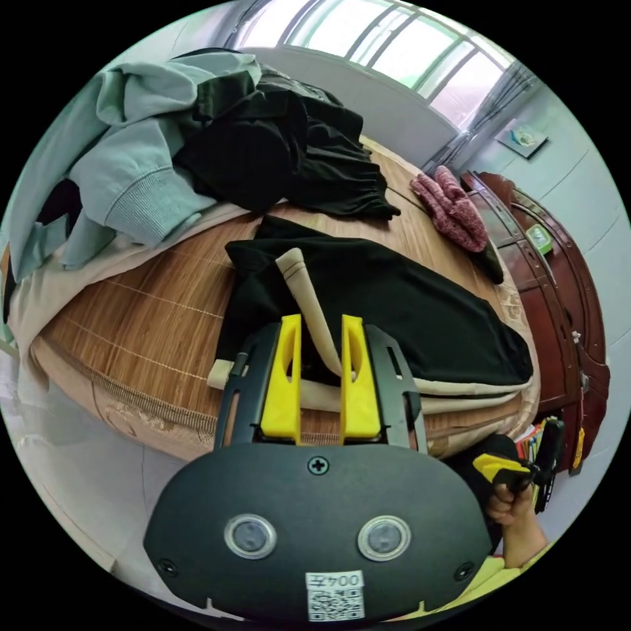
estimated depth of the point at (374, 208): 40 cm
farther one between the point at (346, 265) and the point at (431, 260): the point at (431, 260)
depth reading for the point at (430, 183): 58 cm
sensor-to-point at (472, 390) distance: 30 cm
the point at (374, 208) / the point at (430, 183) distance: 50 cm
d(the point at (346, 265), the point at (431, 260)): 34 cm
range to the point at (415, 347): 29 cm
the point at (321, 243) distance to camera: 27 cm
